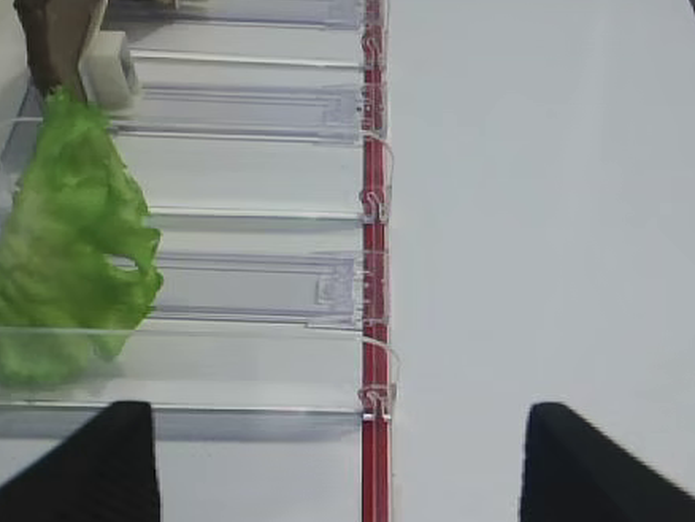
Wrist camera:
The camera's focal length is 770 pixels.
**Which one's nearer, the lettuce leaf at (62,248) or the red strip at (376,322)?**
the lettuce leaf

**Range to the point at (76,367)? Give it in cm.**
about 30.4 centimetres

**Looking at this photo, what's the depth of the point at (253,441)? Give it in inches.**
about 11.9 inches

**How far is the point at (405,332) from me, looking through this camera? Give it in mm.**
about 337 millimetres

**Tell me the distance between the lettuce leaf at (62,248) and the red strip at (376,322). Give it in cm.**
about 13.3 centimetres

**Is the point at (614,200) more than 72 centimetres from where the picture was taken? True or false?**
false

